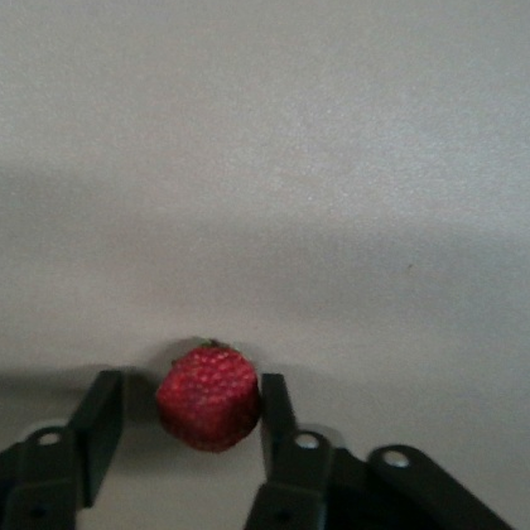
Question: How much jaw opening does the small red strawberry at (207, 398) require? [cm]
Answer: 2.9

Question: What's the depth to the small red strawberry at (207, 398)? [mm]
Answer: 139

